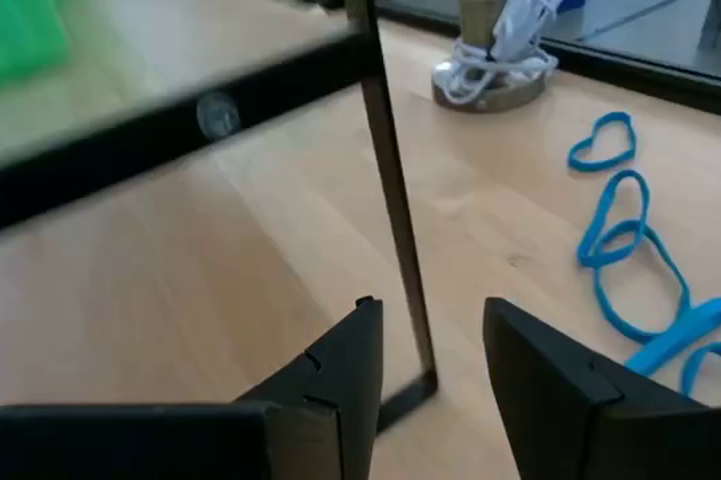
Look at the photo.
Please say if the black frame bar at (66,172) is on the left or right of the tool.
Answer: I'd say left.
